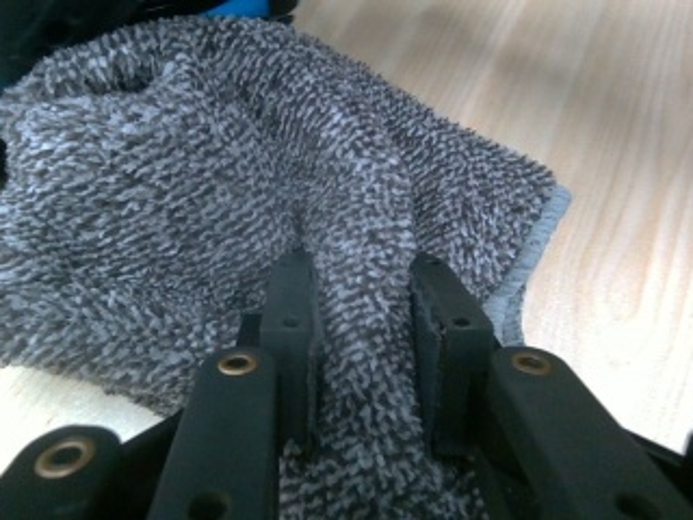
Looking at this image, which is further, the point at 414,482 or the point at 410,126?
the point at 410,126

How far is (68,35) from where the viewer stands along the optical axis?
79mm

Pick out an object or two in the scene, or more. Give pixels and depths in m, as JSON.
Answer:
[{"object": "crumpled grey cloth", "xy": [263, 204], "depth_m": 0.092}]

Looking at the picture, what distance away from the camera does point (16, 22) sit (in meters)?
0.08

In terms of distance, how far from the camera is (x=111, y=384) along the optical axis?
77 millimetres

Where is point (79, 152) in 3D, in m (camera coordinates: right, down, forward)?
(-0.046, -0.018, 0.077)

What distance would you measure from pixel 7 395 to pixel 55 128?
65mm

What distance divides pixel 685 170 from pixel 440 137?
0.380 ft

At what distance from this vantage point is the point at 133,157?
0.08 m

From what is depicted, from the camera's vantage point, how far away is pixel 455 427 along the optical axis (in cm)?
7.3

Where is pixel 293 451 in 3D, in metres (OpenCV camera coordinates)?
(-0.008, 0.029, 0.072)

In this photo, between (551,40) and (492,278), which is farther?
(551,40)

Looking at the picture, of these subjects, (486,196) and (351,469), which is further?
(486,196)

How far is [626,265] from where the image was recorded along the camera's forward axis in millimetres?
148

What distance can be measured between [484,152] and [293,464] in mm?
72

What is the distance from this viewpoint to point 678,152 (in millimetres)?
171

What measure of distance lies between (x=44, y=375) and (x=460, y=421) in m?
0.09

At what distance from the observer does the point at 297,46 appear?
4.02 inches
